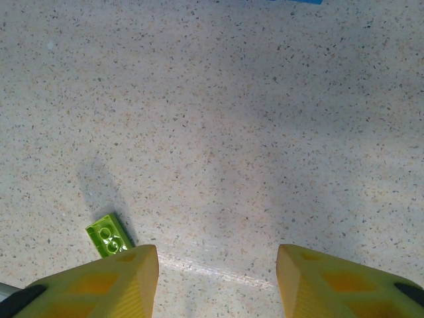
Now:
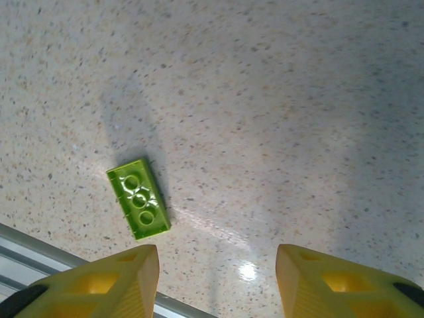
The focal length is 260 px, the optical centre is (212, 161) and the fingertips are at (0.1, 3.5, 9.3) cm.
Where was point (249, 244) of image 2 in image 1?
[207, 269]
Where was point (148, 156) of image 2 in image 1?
[116, 211]
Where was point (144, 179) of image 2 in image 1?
[114, 229]
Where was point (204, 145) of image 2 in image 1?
[154, 194]
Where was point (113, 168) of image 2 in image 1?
[91, 224]
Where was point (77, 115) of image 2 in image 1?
[63, 191]
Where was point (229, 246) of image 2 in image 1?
[191, 273]
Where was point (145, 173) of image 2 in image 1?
[113, 224]
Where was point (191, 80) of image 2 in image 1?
[136, 149]
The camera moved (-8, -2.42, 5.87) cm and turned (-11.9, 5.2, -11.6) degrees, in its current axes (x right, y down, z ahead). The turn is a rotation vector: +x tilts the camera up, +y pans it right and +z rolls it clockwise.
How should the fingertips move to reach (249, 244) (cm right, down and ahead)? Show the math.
Same point in image 1: (207, 269)
Lens distortion: small
With the camera's turn undone = (207, 269) rotated by (11.9, -5.2, 11.6) degrees = (169, 206)
Disparity in x = 169 - 249 = -80 px
Pixels from centre = 169 - 212 = -43 px
Depth = (focal length · move right - pixels from centre · move ahead) / disparity = (260 · (-8) - (-43) · 5.87) / (-80) = (-2080 - (-252.41)) / (-80) = -1827.59 / (-80) = 22.8 cm
Right of the camera = (x - centre x) · depth / focal length = (249 - 212) · 22.8 / 260 = 3.2 cm
Down from the camera = (y - centre y) · depth / focal length = (244 - 161) · 22.8 / 260 = 7.3 cm
Offset = (right, down, depth) - fingertips = (3.2, 7.3, 22.8) - (0.1, 3.5, 9.3) = (3.1, 3.8, 13.5) cm
Between the fingers? no
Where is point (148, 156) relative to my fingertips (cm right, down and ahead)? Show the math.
Same point in image 1: (116, 211)
Lens distortion: small
With the camera's turn undone = (116, 211) rotated by (11.9, -5.2, 11.6) degrees = (87, 134)
Disparity in x = 87 - 148 = -61 px
Pixels from centre = 87 - 212 = -125 px
Depth = (focal length · move right - pixels from centre · move ahead) / disparity = (260 · (-8) - (-125) · 5.87) / (-61) = (-2080 - (-733.75)) / (-61) = -1346.25 / (-61) = 22.1 cm
Right of the camera = (x - centre x) · depth / focal length = (148 - 212) · 22.1 / 260 = -5.4 cm
Down from the camera = (y - centre y) · depth / focal length = (156 - 161) · 22.1 / 260 = -0.4 cm
Offset = (right, down, depth) - fingertips = (-5.4, -0.4, 22.1) - (0.1, 3.5, 9.3) = (-5.5, -3.9, 12.8) cm
Between the fingers? no
